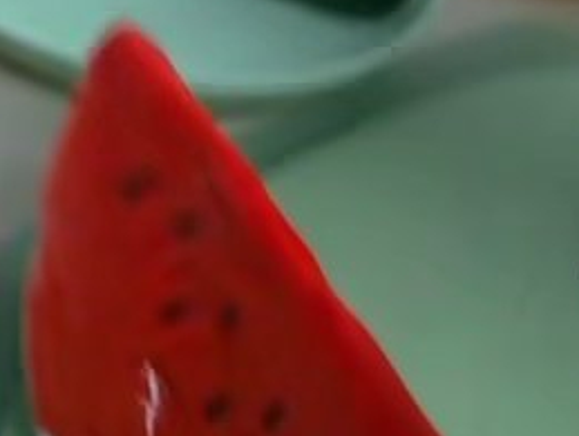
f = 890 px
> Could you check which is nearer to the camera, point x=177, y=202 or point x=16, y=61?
point x=177, y=202
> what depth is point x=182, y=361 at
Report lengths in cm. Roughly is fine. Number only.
13
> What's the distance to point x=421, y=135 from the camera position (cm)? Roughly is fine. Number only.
27
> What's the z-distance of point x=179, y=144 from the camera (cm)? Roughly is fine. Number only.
13
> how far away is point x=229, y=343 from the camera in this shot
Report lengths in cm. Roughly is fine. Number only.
13
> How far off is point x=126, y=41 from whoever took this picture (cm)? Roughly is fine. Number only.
14
